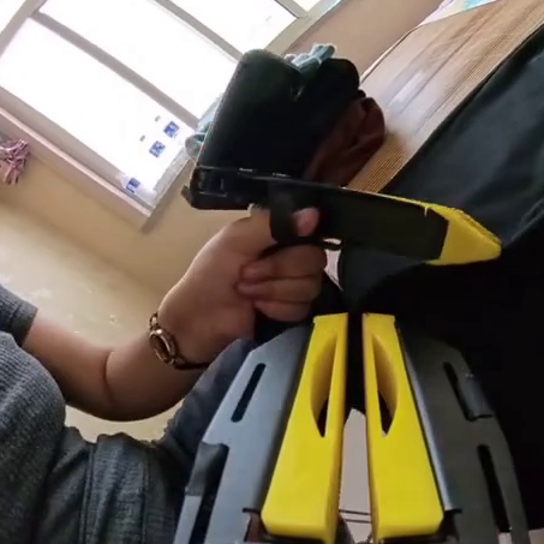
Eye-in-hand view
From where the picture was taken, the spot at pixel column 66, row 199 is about 5.2 ft away.
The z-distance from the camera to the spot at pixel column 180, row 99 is 5.4 ft.
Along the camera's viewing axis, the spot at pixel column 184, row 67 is 5.3 ft out.
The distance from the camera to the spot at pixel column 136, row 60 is 5.1 ft.
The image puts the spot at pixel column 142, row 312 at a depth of 5.4 ft.
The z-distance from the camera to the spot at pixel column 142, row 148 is 5.5 ft.
